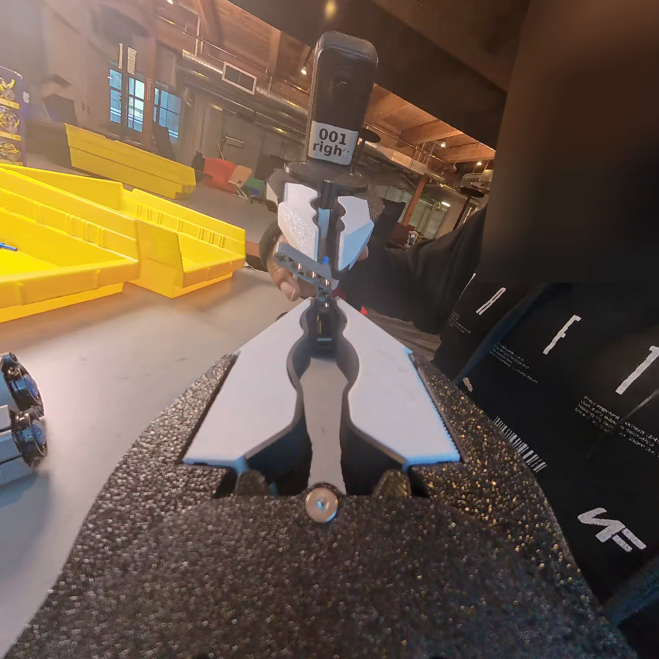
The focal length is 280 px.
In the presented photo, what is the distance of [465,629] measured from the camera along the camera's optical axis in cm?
3.9

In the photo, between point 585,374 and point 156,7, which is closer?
point 585,374

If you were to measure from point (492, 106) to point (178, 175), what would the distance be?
175.70 inches

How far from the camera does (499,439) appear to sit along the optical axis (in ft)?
0.225

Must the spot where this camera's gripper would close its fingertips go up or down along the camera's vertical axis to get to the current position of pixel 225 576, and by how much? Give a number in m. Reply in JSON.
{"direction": "down", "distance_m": 0.053}

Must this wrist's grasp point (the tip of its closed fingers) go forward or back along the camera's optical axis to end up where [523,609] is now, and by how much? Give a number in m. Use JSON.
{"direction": "back", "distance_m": 0.112}

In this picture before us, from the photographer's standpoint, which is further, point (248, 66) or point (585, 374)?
point (248, 66)

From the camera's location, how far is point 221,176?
300.5 cm

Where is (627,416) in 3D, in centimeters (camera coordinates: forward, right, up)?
(16.0, 17.2, -5.0)

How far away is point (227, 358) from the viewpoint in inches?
3.68

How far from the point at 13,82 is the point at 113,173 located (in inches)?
15.22

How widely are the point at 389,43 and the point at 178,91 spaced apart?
3.389m

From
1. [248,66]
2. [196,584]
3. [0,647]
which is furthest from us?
[248,66]

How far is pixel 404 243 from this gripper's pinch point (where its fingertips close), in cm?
454.1

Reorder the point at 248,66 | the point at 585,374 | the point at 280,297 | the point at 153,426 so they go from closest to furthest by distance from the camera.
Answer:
the point at 153,426
the point at 585,374
the point at 280,297
the point at 248,66

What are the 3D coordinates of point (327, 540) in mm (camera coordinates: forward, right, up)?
(48, 0, -36)

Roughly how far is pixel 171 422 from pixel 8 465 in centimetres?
15.2

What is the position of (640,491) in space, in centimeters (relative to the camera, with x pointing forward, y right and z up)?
(14.7, 16.5, -8.6)

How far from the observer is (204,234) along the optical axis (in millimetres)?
572

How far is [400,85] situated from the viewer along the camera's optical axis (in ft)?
11.552

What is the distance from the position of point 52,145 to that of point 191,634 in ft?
3.686

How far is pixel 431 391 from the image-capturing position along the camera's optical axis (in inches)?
3.23

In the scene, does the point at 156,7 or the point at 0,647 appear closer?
the point at 0,647

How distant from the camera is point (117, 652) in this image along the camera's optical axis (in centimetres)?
3.7

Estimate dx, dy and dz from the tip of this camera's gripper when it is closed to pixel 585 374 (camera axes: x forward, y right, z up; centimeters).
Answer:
(3.0, 16.9, -4.4)

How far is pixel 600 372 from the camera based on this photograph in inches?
6.98

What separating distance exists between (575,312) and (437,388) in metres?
0.191
